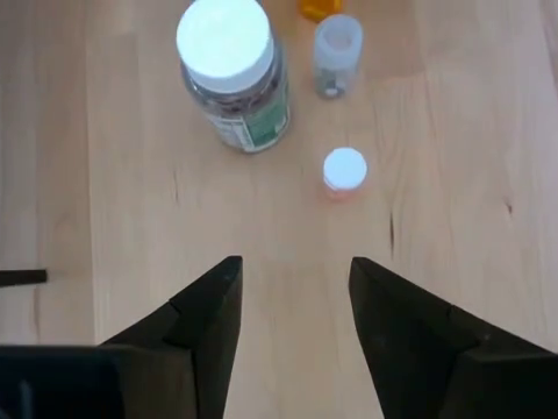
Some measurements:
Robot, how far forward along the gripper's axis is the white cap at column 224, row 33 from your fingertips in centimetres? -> Around 11.7 cm
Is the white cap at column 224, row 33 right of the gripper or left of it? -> Left
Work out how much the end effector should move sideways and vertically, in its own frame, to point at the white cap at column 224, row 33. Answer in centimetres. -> 3.0 cm to the left, 7.7 cm up
